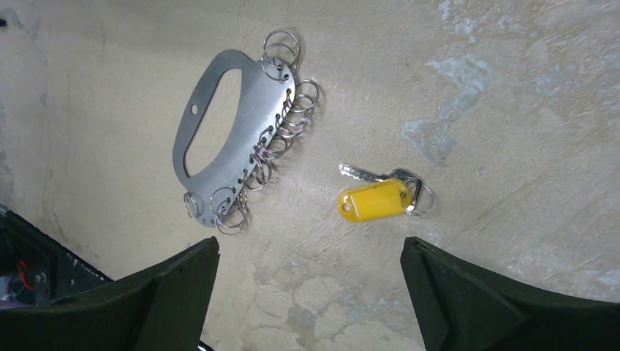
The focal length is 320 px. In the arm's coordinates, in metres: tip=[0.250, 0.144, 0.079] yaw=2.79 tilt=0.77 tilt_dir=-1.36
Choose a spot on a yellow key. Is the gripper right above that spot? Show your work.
Yellow key: pixel (368, 202)
Going straight down, the gripper lands at: (355, 206)
Gap right in the picture ≈ 0.008 m
Gap up in the picture ≈ 0.003 m
Picture right, in the arm's axes = (cos(yaw), sin(yaw)) = (cos(2.79), sin(2.79)) = (-0.939, 0.344)
Picture up, in the arm's axes = (-sin(yaw), cos(yaw)) = (-0.344, -0.939)
Move = gap right * picture right + gap up * picture up = 0.008 * (-0.939, 0.344) + 0.003 * (-0.344, -0.939) = (-0.009, 0.000) m
Goal = tip + move = (0.250, 0.144) + (-0.009, 0.000) = (0.241, 0.144) m
Length of the move = sqrt((-0.009)^2 + 0.000^2) = 0.009 m
Lined up (within 0.02 m)? 0.009 < 0.02, so yes
